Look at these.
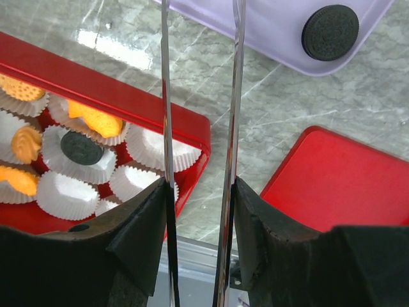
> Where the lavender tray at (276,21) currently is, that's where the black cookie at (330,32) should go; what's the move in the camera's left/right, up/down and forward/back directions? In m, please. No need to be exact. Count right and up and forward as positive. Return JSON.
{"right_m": -0.04, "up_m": 0.01, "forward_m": 0.01}
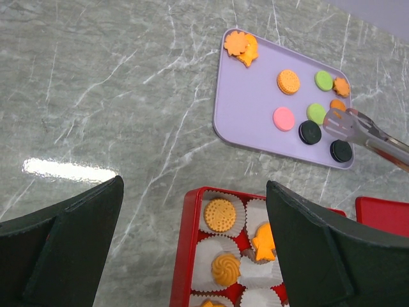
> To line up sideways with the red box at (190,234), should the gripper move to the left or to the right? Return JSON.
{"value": "left"}
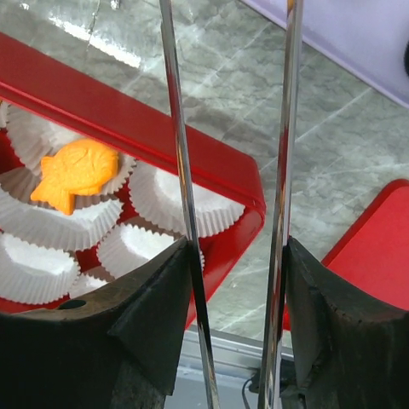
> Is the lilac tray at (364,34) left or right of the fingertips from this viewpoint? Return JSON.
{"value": "right"}
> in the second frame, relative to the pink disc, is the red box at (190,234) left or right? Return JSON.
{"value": "left"}
